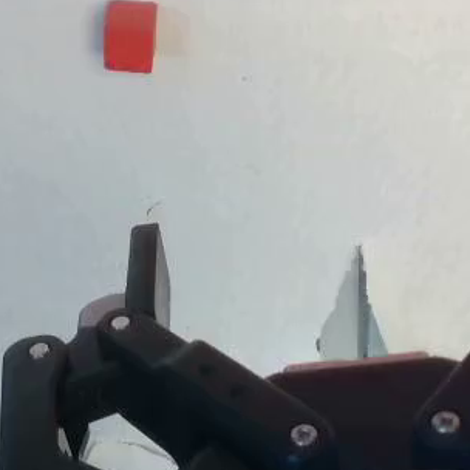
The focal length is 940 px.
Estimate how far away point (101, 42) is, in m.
0.570
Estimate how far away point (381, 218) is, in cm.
66.7
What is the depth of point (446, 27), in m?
0.558
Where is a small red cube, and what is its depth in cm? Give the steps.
Location: (132, 36)
Endpoints: (126, 71), (130, 0)
Size in pixels = √((130 - 126)² + (71 - 0)²) = 71 px
Physical size ≈ 3.9 cm
Depth = focal length × physical size / size in pixels = 940 × 3.9 / 71 = 51.6 cm
